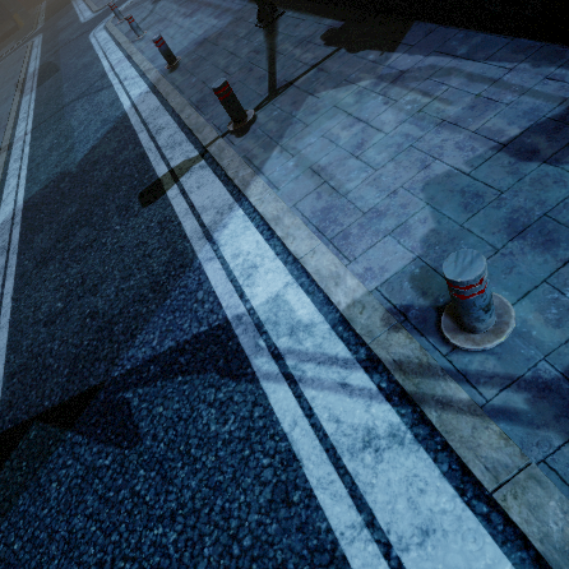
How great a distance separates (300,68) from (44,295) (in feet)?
16.4

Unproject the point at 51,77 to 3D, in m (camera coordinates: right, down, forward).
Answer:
(-8.77, -7.77, 17.89)

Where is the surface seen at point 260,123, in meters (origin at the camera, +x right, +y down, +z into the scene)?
(-0.29, -2.23, 6.14)

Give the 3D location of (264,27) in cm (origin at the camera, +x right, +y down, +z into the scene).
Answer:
(-31, -486, 859)

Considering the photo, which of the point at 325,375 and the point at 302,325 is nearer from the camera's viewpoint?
the point at 325,375

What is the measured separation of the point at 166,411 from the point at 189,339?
0.71 metres

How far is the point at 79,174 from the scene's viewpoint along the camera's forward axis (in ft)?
28.4

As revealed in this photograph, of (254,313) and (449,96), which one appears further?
(449,96)

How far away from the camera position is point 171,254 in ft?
16.6

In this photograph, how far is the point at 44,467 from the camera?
3.80 metres

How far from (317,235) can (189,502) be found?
2504 millimetres

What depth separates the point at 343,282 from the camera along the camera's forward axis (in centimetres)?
337

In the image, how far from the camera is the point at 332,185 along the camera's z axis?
4350mm

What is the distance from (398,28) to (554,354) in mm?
5344

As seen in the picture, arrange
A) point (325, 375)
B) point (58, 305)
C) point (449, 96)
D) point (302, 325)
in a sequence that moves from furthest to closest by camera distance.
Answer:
1. point (58, 305)
2. point (449, 96)
3. point (302, 325)
4. point (325, 375)

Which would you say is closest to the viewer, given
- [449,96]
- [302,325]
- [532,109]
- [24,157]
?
[302,325]

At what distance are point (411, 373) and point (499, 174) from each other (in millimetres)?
1906

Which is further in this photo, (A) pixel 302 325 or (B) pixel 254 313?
(B) pixel 254 313

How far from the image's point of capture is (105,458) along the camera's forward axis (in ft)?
11.4

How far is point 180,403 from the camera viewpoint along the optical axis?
3453 millimetres

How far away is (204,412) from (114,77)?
12.1 metres

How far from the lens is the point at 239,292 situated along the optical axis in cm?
400

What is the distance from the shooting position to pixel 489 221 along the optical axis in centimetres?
305
